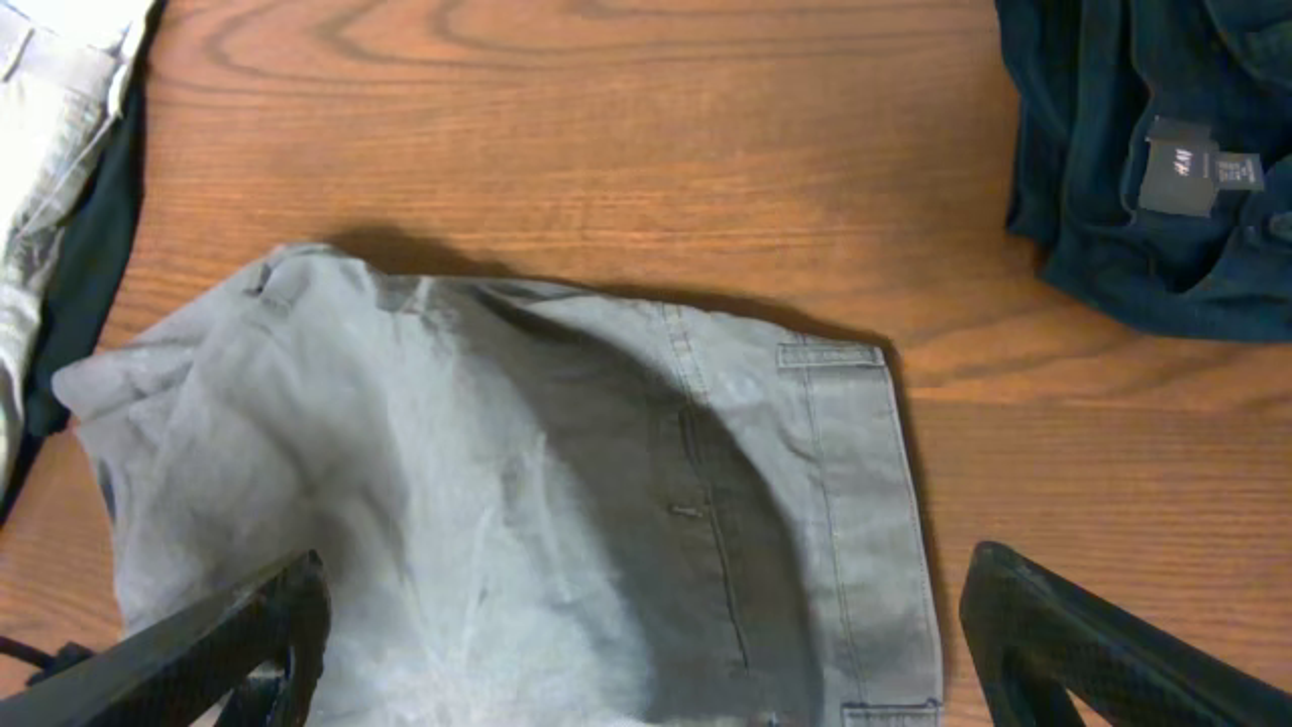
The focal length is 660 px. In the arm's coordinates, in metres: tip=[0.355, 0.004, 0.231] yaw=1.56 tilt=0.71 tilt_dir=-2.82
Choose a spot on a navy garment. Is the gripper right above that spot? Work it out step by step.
Navy garment: at (1119, 61)
Where the gripper would land: (767, 544)
Gap right in the image ≈ 0.159 m
Gap up in the image ≈ 0.203 m
Image right, in the arm's axes = (cos(yaw), sin(yaw)) = (cos(1.56), sin(1.56)) = (0.011, 1.000)
Image up, in the arm's axes = (-sin(yaw), cos(yaw)) = (-1.000, 0.011)
Move = gap right × image right + gap up × image up = 0.159 × (0.011, 1.000) + 0.203 × (-1.000, 0.011) = (-0.201, 0.161) m
Goal = tip + move = (0.355, 0.004) + (-0.201, 0.161) = (0.154, 0.165) m
Length of the move = √((-0.201)² + 0.161²) = 0.258 m
Lined up (within 0.02 m)? 0.258 ≥ 0.02, so no
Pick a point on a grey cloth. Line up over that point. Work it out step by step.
Grey cloth: at (586, 475)
Where the gripper would land: (767, 544)
Gap right in the image ≈ -0.066 m
Gap up in the image ≈ 0.028 m
Image right, in the arm's axes = (cos(yaw), sin(yaw)) = (cos(1.56), sin(1.56)) = (0.011, 1.000)
Image up, in the arm's axes = (-sin(yaw), cos(yaw)) = (-1.000, 0.011)
Move = gap right × image right + gap up × image up = -0.066 × (0.011, 1.000) + 0.028 × (-1.000, 0.011) = (-0.029, -0.066) m
Goal = tip + move = (0.355, 0.004) + (-0.029, -0.066) = (0.326, -0.062) m
Length of the move = √((-0.029)² + (-0.066)²) = 0.072 m
Lined up before moving (within 0.02 m)? 0.072 ≥ 0.02, so no
